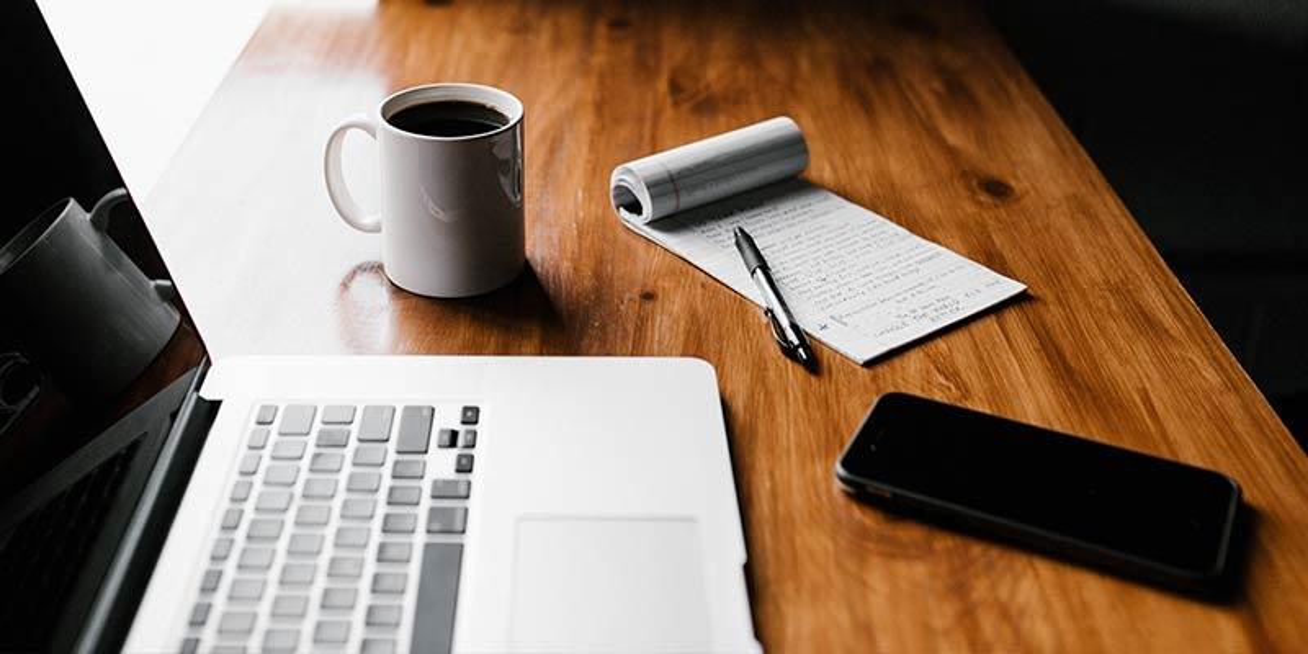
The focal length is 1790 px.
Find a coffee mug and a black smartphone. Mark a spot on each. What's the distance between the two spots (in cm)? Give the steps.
Coffee mug: pixel (442, 187), depth ≈ 77.9 cm
Black smartphone: pixel (1045, 491), depth ≈ 68.9 cm
Difference in the image plane ≈ 27.2 cm
Depth difference = 77.9 - 68.9 = 9.0 cm
Distance = √(difference in the image plane² + depth difference²) = √(27.2² + 9.0²) = 28.7 cm
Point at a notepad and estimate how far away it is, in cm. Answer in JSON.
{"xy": [803, 242], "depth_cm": 86.8}
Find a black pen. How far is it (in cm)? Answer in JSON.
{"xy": [774, 303], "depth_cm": 80.4}
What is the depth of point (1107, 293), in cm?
83.7
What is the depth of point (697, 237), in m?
0.872
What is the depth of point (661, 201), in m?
0.876
